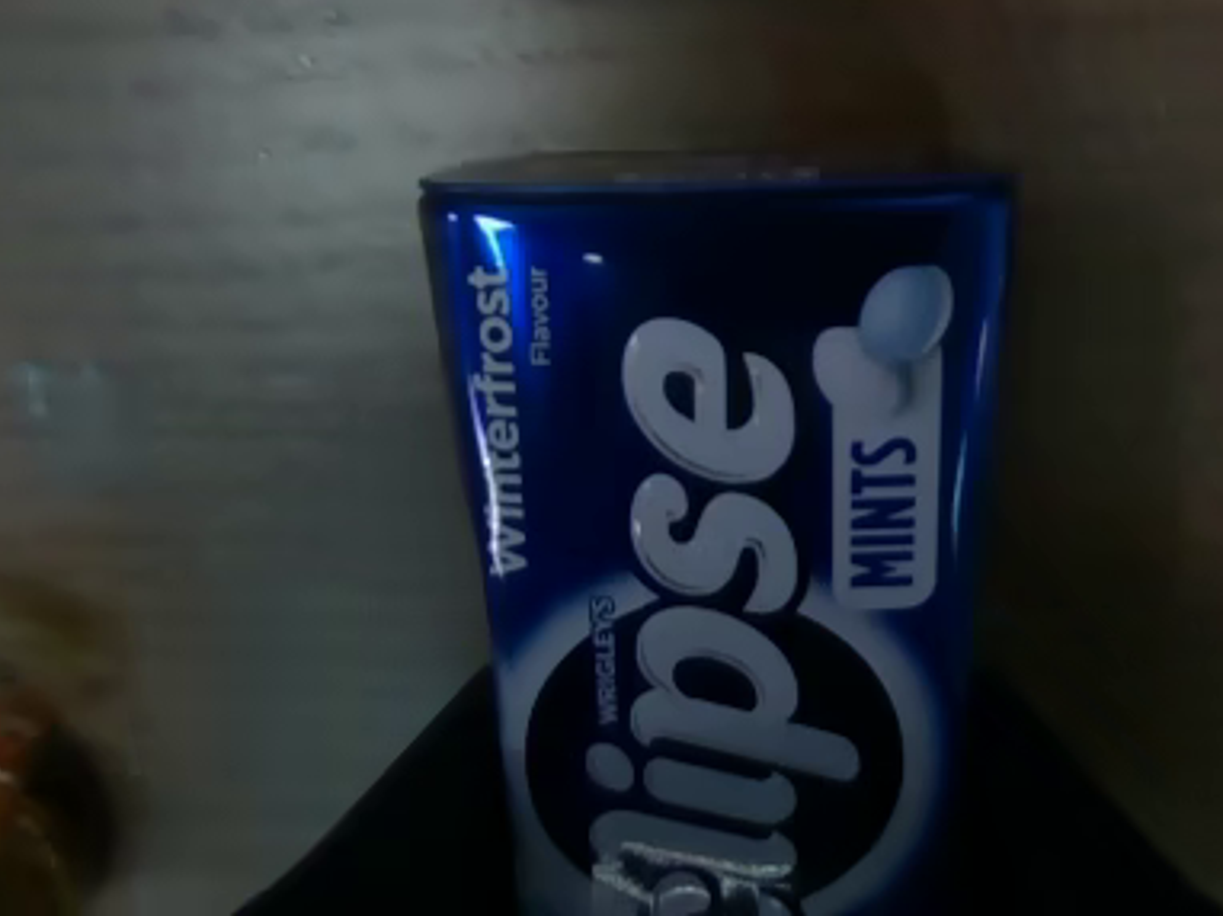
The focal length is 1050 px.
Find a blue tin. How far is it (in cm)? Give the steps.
Location: (718, 562)
Edge pixels: (481, 544), (974, 544)
Size in pixels = 974 - 481 = 493 px
True size ≈ 3.0 cm
Distance = focal length × true size / size in pixels = 1050 × 3.0 / 493 = 6.4 cm
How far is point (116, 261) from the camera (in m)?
0.090
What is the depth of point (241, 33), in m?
0.086
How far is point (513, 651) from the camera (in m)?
0.065
